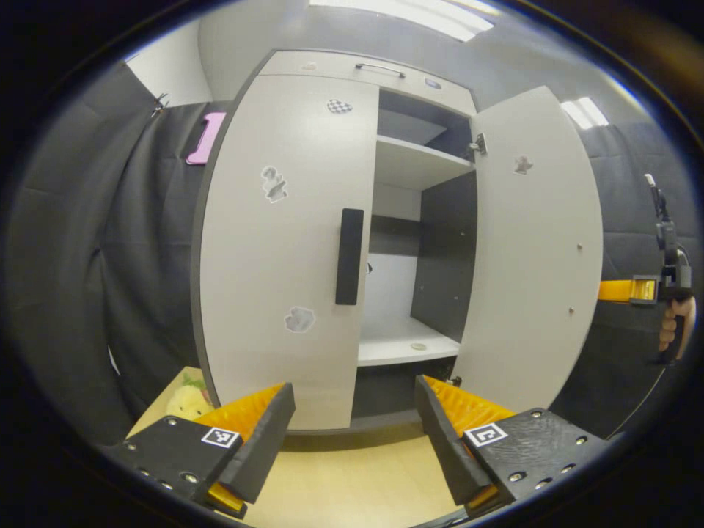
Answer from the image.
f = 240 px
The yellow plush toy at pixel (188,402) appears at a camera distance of 0.342 m.
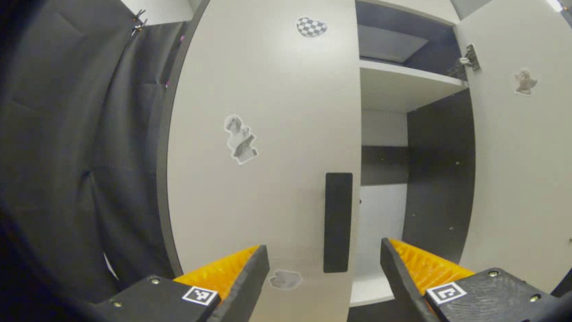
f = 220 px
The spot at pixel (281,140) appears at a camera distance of 0.267 m.
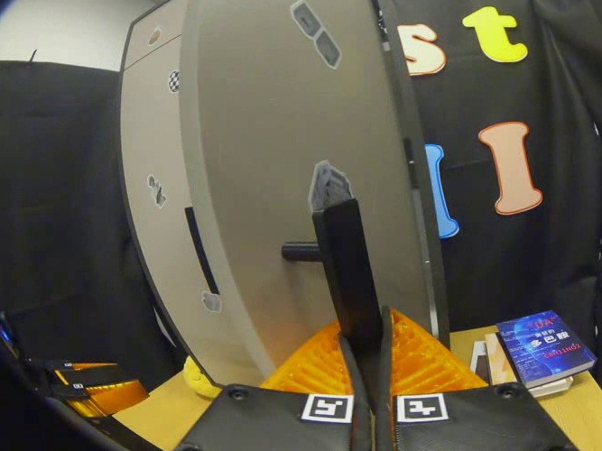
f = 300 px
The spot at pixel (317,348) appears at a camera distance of 0.112 m.
